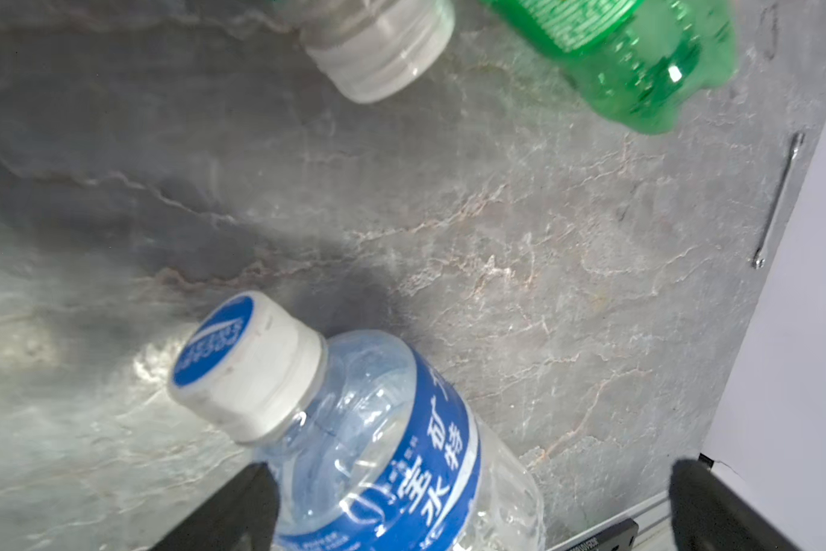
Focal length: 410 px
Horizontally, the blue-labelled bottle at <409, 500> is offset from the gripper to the left.
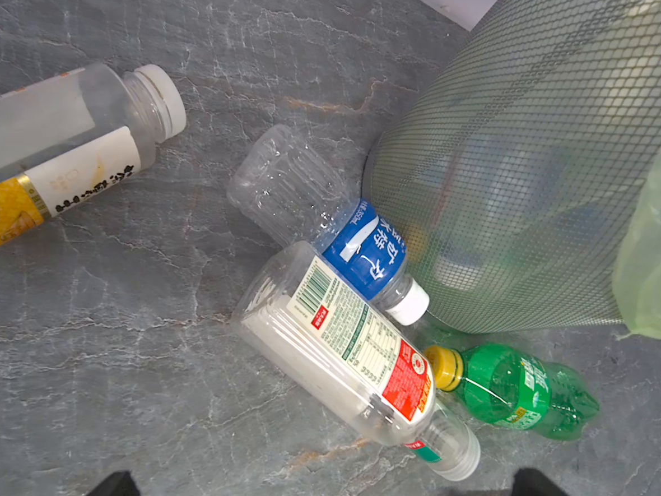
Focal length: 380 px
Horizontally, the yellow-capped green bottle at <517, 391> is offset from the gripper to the right.
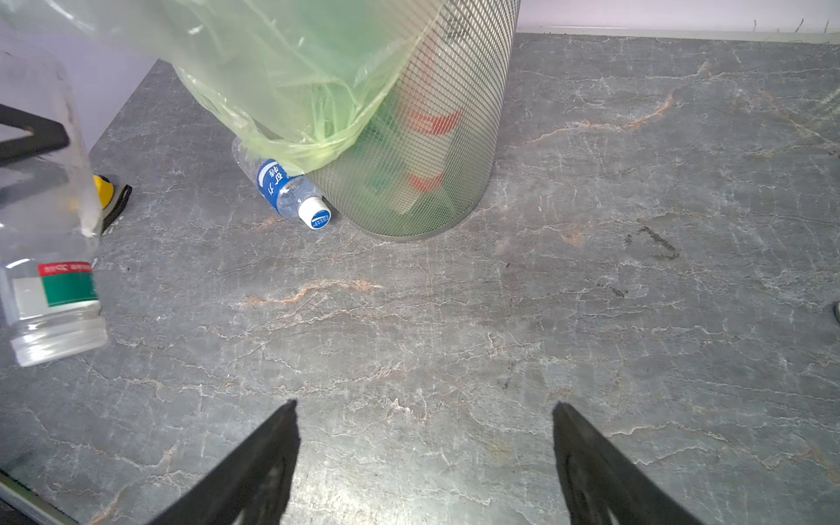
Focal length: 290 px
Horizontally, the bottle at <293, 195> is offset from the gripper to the left.
